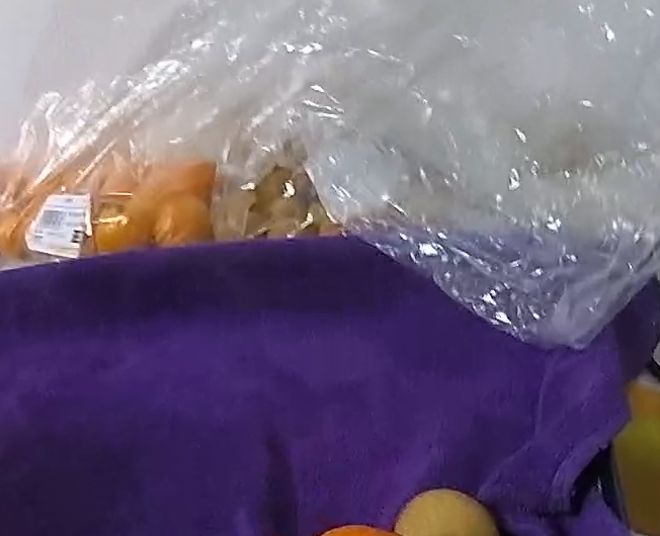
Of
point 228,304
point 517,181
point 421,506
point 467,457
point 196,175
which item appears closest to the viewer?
point 421,506

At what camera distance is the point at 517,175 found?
0.224 m

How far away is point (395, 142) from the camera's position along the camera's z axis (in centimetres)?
25.4

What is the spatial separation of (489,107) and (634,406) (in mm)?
125

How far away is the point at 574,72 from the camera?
20.3 centimetres

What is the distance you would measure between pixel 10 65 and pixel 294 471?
0.395 meters

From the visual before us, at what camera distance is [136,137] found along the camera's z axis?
1.180 ft

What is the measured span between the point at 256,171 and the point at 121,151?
0.104m

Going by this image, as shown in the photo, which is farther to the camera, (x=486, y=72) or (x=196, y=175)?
(x=196, y=175)

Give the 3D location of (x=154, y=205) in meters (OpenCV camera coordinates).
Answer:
(-0.093, -0.037, 0.329)

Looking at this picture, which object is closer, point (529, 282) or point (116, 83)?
point (529, 282)

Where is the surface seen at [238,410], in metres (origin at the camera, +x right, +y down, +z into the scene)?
(-0.032, 0.048, 0.209)

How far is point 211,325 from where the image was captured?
251mm

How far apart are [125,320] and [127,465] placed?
8.3 cm

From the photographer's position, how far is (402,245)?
0.225 meters

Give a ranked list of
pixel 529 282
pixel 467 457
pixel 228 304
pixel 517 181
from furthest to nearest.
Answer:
pixel 228 304 > pixel 517 181 > pixel 529 282 > pixel 467 457

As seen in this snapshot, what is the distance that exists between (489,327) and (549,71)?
9.9cm

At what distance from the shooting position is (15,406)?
0.773 ft

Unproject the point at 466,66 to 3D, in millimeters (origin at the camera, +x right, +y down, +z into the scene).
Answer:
(54, -86, 246)

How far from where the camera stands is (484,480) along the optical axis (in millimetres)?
159

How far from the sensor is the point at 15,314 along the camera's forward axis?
10.71 inches

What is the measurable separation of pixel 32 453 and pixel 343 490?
121mm
